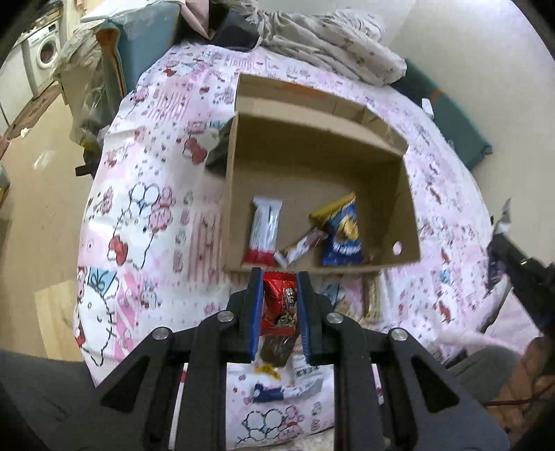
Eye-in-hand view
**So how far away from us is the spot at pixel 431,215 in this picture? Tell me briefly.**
The spot at pixel 431,215 sits about 462 mm away.

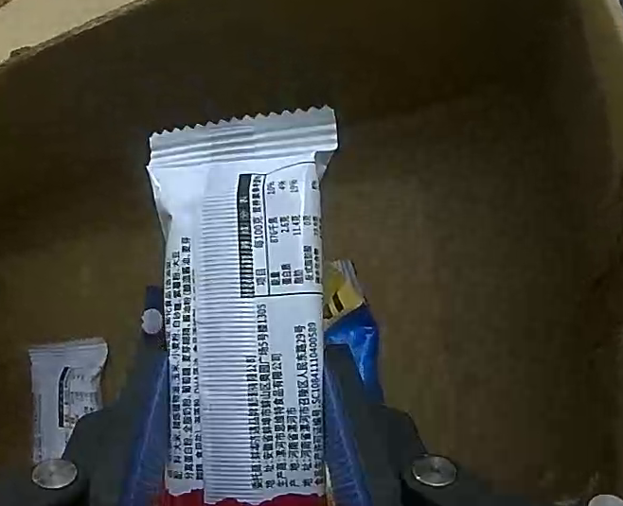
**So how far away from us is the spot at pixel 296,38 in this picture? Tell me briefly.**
The spot at pixel 296,38 sits about 164 mm away.

